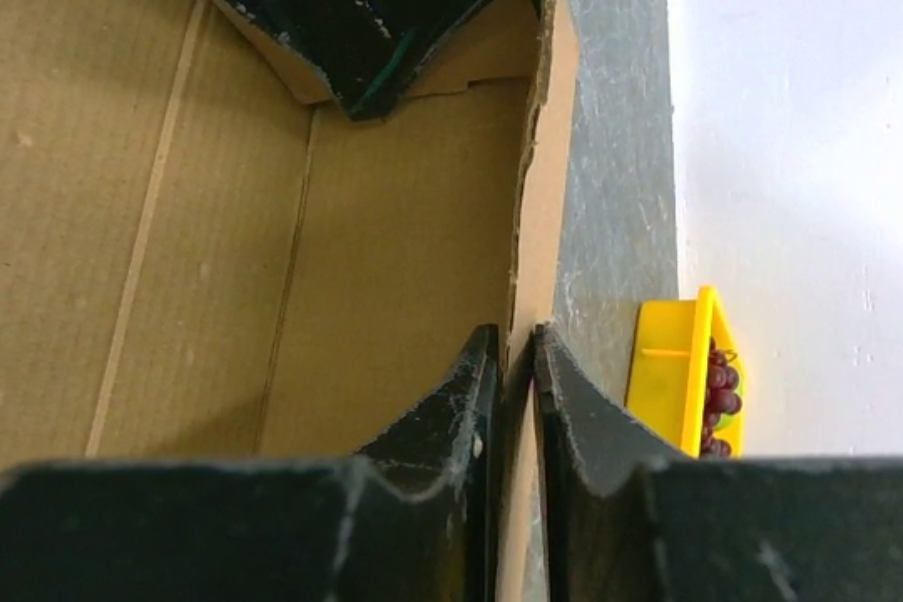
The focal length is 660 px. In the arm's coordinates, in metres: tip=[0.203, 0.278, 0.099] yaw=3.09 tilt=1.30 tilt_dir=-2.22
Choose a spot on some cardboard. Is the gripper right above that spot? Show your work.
Cardboard: pixel (243, 271)
Spot straight below the gripper: (248, 334)
Gap right in the image ~ -0.002 m
Gap up in the image ~ 0.018 m
Image right, in the arm's axes = (cos(yaw), sin(yaw)) = (cos(3.09), sin(3.09)) = (-0.999, 0.052)
Image up, in the arm's axes = (-sin(yaw), cos(yaw)) = (-0.052, -0.999)
Move = gap right * image right + gap up * image up = -0.002 * (-0.999, 0.052) + 0.018 * (-0.052, -0.999) = (0.001, -0.018) m
Goal = tip + move = (0.203, 0.278) + (0.001, -0.018) = (0.204, 0.260) m
Length of the move = sqrt(0.001**2 + (-0.018)**2) = 0.018 m
Lined up (within 0.02 m)? 0.018 < 0.02, so yes
